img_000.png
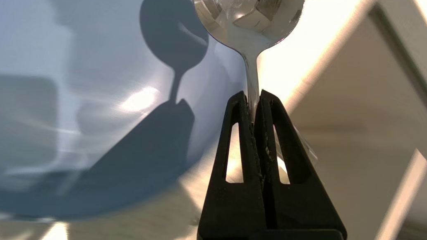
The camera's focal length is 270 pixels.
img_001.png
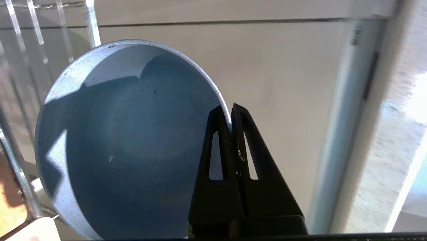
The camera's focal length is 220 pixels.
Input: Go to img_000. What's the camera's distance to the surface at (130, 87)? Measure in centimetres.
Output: Around 17 cm.
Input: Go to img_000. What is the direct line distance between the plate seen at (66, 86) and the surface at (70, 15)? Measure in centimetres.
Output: Looks like 4 cm.
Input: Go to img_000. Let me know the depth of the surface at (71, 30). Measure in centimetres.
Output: Depth: 16 cm.
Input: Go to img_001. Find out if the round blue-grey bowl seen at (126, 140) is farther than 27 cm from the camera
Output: No
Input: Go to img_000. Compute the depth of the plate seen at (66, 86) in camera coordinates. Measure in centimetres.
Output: 16 cm or so.
